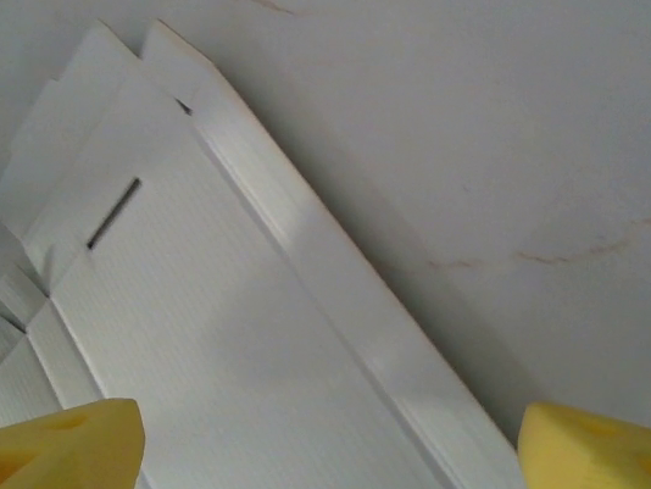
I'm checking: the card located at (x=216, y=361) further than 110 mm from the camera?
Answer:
yes
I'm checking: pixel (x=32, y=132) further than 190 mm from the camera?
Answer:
yes
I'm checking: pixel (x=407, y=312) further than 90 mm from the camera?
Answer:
yes
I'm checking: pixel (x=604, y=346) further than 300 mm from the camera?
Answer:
no
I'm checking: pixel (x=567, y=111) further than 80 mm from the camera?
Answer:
yes
